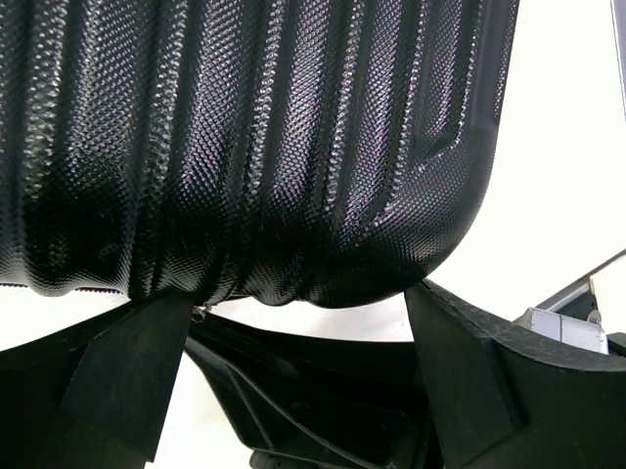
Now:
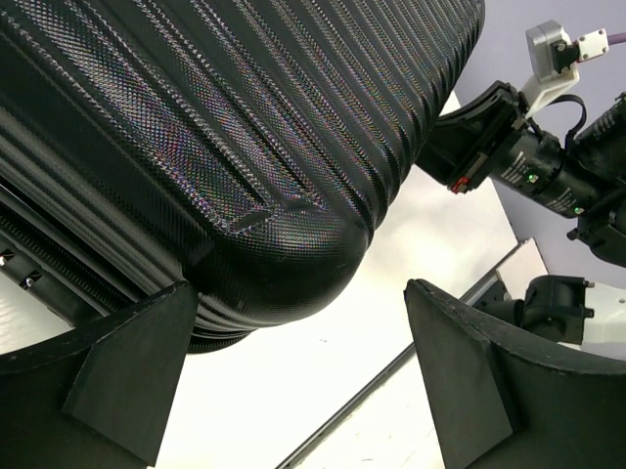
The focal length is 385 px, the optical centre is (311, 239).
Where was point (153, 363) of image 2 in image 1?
on the gripper
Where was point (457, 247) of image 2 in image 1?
[532, 249]
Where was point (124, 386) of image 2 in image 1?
on the gripper
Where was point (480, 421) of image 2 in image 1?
on the gripper
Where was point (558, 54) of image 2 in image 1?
out of view
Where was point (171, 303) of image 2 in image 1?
on the gripper
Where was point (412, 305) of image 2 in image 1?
on the gripper
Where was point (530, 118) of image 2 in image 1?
out of view
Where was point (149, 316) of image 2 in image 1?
on the gripper
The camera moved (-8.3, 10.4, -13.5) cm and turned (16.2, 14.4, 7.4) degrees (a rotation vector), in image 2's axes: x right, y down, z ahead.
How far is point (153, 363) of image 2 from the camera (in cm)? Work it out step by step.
In image 1: it moves with the camera, so can't triangulate
Estimated depth ≈ 10.9 cm
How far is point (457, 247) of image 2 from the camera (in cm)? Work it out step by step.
In image 1: (532, 249)
Lens distortion: small
With the camera's turn undone = (532, 249) rotated by (-16.2, -14.4, -7.4) degrees = (429, 334)
Parallax in y = 334 - 247 = 87 px
Pixels from centre = 334 - 239 = 95 px
Depth = (focal length × move down - pixels from centre × move ahead) / parallax = (385 × 10.4 - 95 × (-13.5)) / 87 = (4004 - (-1282.5)) / 87 = 5286.5 / 87 = 60.8 cm
